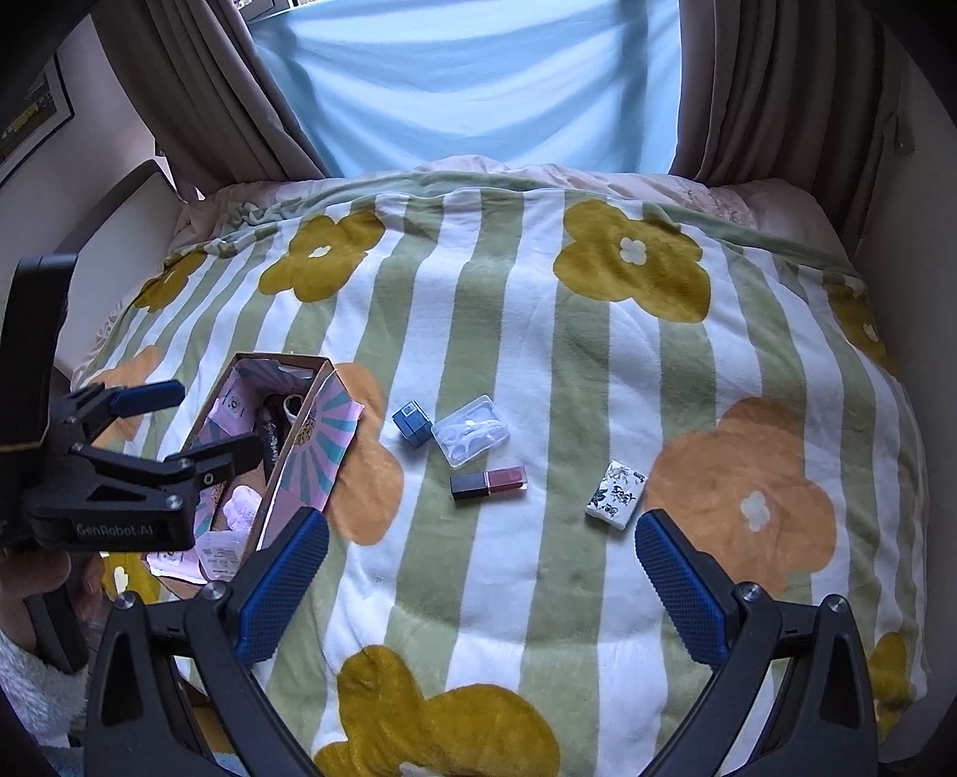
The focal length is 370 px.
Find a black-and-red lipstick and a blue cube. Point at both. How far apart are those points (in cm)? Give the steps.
Black-and-red lipstick: pixel (489, 481), depth ≈ 39.0 cm
Blue cube: pixel (412, 424), depth ≈ 41.9 cm
Gap in the image plane ≈ 10.7 cm
Depth gap = 41.9 − 39.0 = 2.9 cm
Total distance = √(gap in the image plane² + depth gap²) = √(10.7² + 2.9²) = 11.1 cm
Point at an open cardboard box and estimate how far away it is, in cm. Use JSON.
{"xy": [298, 460], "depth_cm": 35.3}
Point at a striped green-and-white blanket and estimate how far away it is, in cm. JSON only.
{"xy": [538, 334], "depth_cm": 45.8}
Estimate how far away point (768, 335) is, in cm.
37.1
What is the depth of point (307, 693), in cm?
27.4
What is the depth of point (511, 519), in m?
0.379
